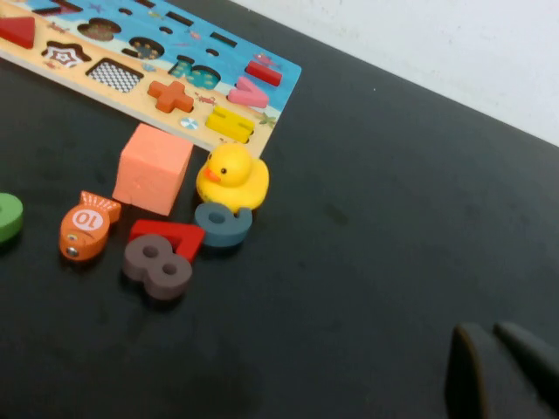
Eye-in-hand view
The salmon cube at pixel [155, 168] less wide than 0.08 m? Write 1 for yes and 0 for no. 1
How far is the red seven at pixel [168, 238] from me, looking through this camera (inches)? ~12.0 in.
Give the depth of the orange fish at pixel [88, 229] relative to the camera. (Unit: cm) ~28.8 cm.
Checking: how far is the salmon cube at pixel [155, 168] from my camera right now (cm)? ~31.0 cm.
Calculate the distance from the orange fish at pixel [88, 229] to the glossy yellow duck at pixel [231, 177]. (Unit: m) ~0.092 m.
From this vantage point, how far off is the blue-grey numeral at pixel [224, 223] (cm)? ~32.8 cm.
